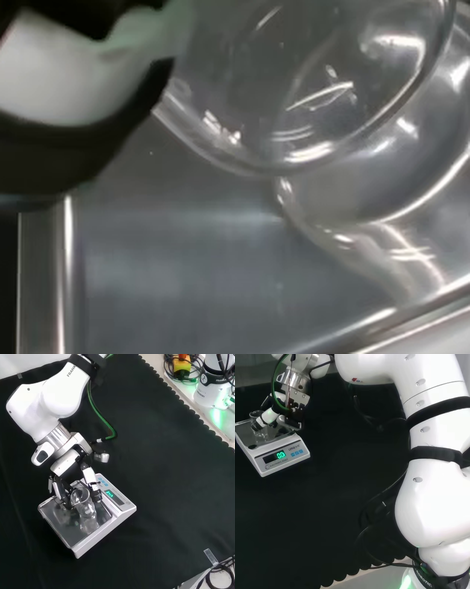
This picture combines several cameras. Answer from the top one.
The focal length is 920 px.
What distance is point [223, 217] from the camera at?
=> About 0.176 metres from the camera.
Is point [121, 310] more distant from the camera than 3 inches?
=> yes
